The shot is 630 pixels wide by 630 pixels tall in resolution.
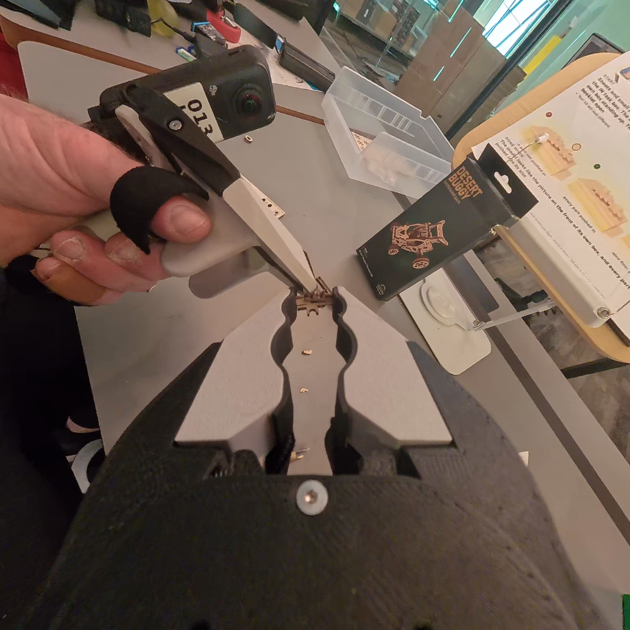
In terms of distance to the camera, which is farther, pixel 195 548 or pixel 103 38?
pixel 103 38

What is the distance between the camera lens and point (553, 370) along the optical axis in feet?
1.835

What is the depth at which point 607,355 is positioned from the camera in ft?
0.971

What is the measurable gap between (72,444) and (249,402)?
2.404ft

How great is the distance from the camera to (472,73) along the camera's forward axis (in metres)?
2.560

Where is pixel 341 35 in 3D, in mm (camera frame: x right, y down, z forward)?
(369, -3865, 3652)

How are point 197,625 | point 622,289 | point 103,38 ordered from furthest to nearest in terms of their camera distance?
point 103,38, point 622,289, point 197,625

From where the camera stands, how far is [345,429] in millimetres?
78

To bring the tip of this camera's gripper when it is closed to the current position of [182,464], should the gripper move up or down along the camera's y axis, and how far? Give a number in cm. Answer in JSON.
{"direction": "down", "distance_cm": 4.8}

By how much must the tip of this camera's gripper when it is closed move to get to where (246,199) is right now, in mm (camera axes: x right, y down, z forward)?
(-34, -41, -23)

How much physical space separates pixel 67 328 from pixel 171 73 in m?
0.206

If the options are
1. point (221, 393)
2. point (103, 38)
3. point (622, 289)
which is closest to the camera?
point (221, 393)

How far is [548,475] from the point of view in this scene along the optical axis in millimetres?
390

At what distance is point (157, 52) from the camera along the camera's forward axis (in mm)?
423

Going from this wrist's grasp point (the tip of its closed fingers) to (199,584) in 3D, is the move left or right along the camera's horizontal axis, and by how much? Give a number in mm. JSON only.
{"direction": "left", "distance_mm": 18}

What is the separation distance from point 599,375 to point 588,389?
464mm

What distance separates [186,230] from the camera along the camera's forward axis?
0.415ft

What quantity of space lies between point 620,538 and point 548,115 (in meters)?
0.616

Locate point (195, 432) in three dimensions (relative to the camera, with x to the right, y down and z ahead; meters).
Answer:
(-0.029, 0.029, 0.064)

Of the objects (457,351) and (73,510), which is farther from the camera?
(457,351)

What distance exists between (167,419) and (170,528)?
2.7 cm

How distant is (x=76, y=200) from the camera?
0.133 m

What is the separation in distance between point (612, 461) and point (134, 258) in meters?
0.804

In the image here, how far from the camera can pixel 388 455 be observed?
6.0 centimetres

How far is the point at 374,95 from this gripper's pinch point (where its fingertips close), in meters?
0.661

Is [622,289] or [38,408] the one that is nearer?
[38,408]

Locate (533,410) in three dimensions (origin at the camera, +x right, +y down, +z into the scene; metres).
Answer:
(0.372, 0.163, 0.451)
